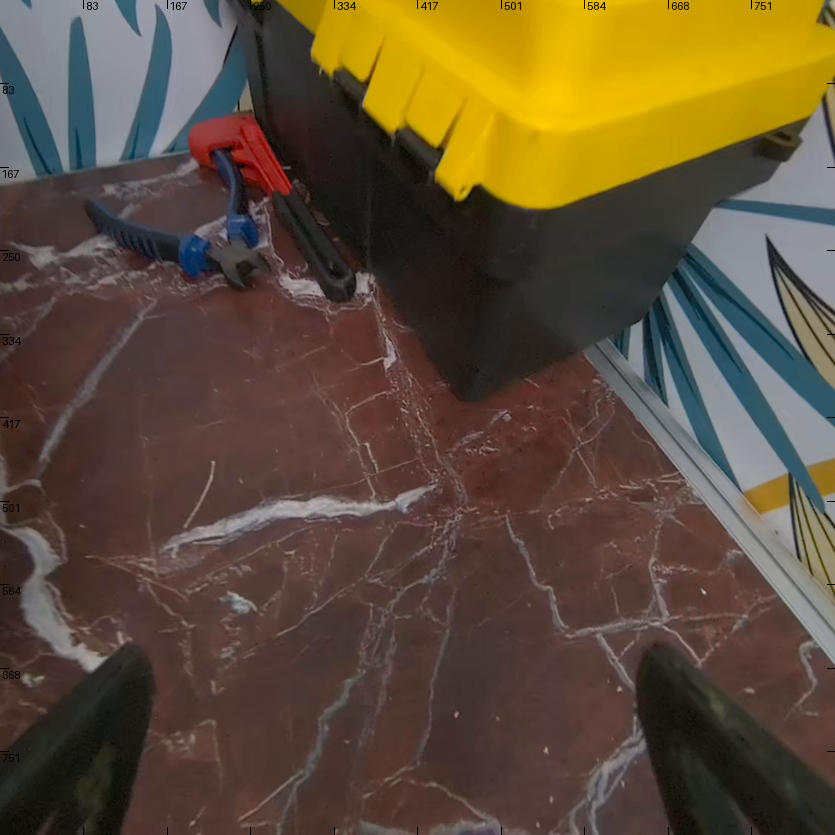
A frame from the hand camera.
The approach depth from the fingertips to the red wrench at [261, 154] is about 37.4 cm.
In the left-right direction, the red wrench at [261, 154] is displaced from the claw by 10.8 cm to the left.
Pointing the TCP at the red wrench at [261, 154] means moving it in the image up.
